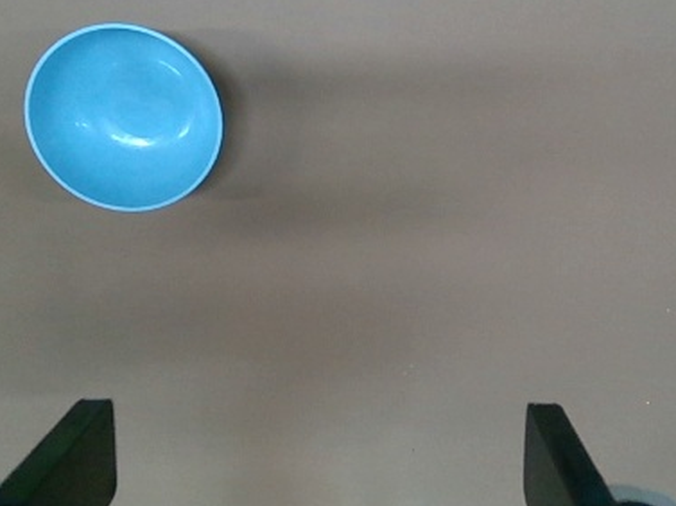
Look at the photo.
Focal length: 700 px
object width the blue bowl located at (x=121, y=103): 13.3 cm
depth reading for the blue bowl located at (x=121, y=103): 52.3 cm
